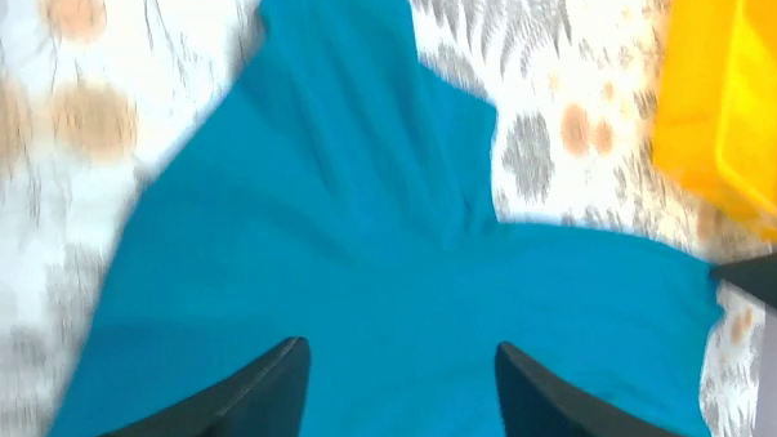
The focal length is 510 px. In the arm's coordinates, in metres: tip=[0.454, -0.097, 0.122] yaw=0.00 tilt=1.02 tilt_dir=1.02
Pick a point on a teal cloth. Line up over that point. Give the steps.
Teal cloth: pixel (322, 213)
Spot straight below the gripper: (249, 316)
Error right in the image ≈ 0.036 m
Error up in the image ≈ 0.048 m
Image right, in the arm's axes = (cos(yaw), sin(yaw)) = (cos(0.00), sin(0.00)) = (1.000, 0.000)
Image up, in the arm's axes = (-sin(yaw), cos(yaw)) = (0.000, 1.000)
Move = error right × image right + error up × image up = 0.036 × (1.000, 0.000) + 0.048 × (0.000, 1.000) = (0.036, 0.048) m
Goal = tip + move = (0.454, -0.097) + (0.036, 0.048) = (0.490, -0.049) m
Distance to move = √(0.036² + 0.048²) = 0.060 m
Lined up to begin with (within 0.02 m)? 0.060 ≥ 0.02, so no
